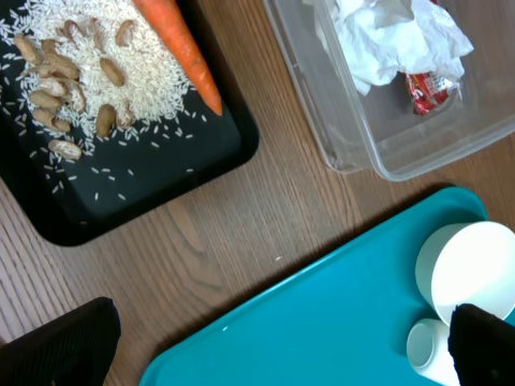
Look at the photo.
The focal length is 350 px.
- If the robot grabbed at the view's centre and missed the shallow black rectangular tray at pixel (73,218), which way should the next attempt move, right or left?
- left
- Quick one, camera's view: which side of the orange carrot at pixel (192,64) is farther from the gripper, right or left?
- left
